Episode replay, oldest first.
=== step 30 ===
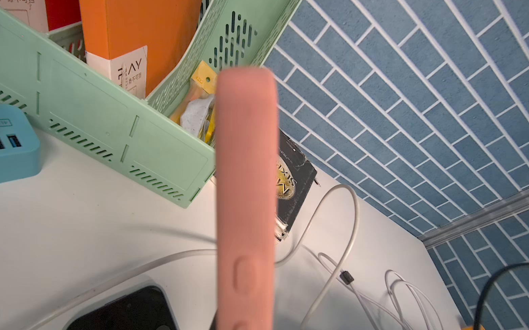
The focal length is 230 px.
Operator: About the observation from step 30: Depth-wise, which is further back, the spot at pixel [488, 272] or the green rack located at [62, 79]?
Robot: I'd go with the spot at pixel [488, 272].
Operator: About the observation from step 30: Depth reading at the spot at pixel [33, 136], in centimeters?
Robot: 16.5 centimeters or so.
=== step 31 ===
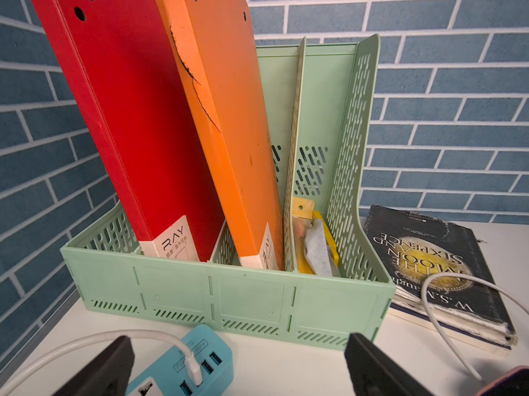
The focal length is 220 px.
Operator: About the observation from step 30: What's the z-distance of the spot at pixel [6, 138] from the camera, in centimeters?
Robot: 15.2 centimeters or so.
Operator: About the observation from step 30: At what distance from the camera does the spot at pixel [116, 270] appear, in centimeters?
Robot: Maybe 17.3 centimeters.
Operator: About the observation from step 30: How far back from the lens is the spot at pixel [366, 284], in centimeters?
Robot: 40.7 centimeters.
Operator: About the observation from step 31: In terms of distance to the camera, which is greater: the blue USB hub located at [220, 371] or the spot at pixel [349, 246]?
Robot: The spot at pixel [349, 246].
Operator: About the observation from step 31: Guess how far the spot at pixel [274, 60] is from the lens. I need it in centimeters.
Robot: Roughly 34.1 centimeters from the viewpoint.
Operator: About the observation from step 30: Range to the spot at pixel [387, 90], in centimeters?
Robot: The spot at pixel [387, 90] sits about 49.1 centimeters away.
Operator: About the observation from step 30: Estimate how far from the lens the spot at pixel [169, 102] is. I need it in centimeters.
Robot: Somewhere near 29.9 centimeters.
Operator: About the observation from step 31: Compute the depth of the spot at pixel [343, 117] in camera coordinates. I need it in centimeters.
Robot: Approximately 37.3 centimeters.
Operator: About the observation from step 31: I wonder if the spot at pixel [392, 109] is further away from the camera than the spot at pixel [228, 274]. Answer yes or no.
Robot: Yes
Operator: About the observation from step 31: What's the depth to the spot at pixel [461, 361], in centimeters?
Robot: Maybe 22.7 centimeters.
